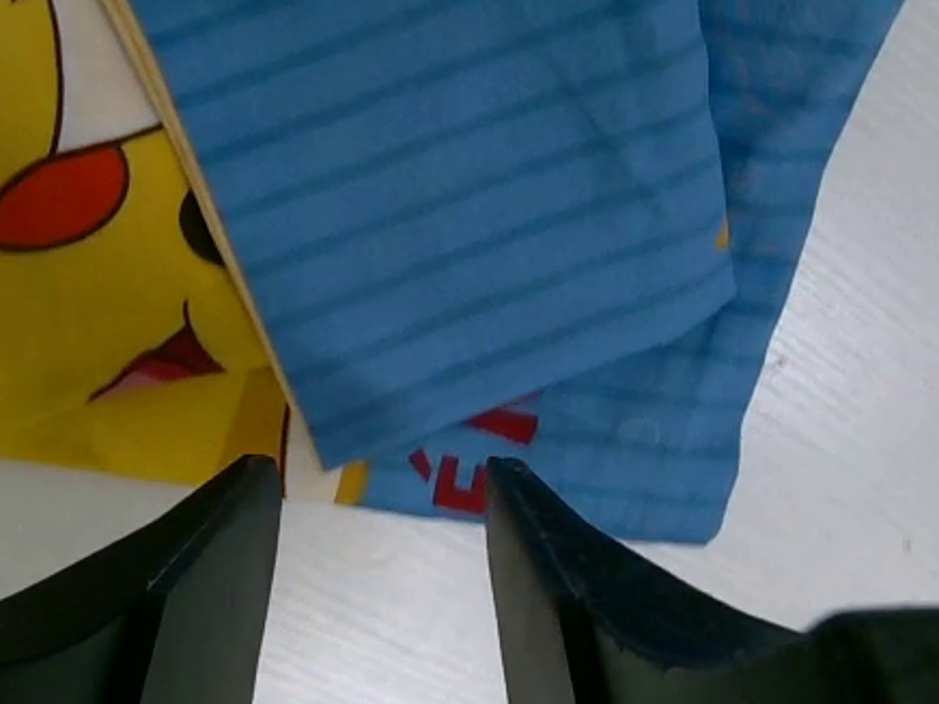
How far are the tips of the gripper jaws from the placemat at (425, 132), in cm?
6.4 cm
